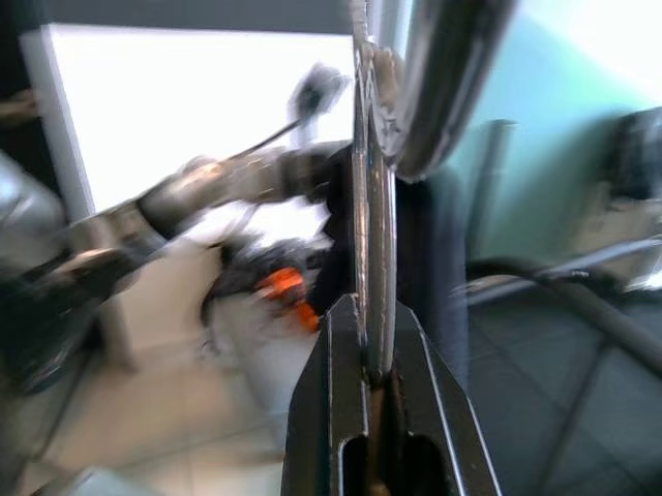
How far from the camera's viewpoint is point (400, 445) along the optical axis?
0.216 ft

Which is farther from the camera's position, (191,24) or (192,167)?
(191,24)

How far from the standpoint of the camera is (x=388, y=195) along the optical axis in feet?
0.221

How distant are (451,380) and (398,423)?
1.3cm

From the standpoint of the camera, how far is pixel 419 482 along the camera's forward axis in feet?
0.213

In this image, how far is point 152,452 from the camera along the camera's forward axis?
877 millimetres

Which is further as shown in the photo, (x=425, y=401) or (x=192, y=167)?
(x=192, y=167)

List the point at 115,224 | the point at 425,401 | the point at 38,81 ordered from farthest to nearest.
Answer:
the point at 38,81 > the point at 115,224 > the point at 425,401

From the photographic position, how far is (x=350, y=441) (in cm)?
6.2

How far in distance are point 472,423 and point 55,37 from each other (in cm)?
98.9

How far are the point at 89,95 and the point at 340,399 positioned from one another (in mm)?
959

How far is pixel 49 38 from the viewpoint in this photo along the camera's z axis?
2.575 feet

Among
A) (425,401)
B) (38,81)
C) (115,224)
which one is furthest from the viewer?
(38,81)

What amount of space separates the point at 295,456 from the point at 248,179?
1.137 feet

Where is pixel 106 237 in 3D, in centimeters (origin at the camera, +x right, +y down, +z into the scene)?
(-19.7, -0.3, 36.8)

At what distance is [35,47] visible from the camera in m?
0.789

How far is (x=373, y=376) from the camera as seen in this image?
7.3 centimetres

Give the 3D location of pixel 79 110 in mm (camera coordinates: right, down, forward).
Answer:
(-506, -264, 845)

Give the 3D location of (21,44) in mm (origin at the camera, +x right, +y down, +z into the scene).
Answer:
(-577, -366, 787)

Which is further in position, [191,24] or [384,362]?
[191,24]

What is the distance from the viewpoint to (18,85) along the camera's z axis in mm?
812

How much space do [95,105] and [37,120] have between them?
0.378ft

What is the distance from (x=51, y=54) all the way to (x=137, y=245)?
65.6 cm
